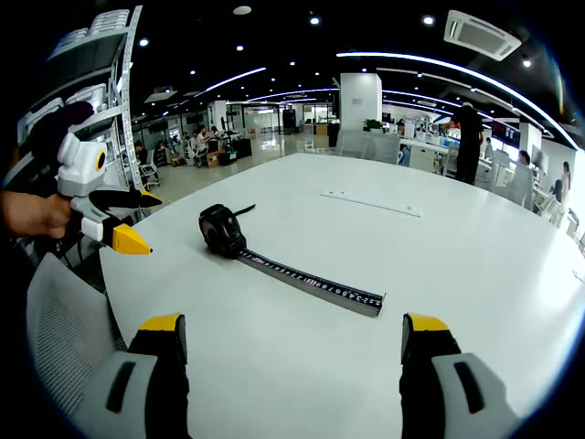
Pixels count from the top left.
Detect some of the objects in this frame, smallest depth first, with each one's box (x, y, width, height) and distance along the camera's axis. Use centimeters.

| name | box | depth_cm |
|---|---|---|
| black tape measure | [199, 204, 185, 112] | 29.9 |
| white ruler | [320, 190, 102, 28] | 46.8 |
| grey mesh chair | [363, 132, 37, 33] | 106.2 |
| grey mesh chair | [335, 130, 31, 28] | 117.3 |
| grey mesh chair | [442, 145, 17, 33] | 218.5 |
| green potted plant | [363, 119, 20, 13] | 331.7 |
| grey mesh chair | [139, 149, 21, 41] | 332.3 |
| cardboard box | [207, 150, 17, 18] | 450.7 |
| grey mesh chair | [195, 144, 13, 23] | 467.1 |

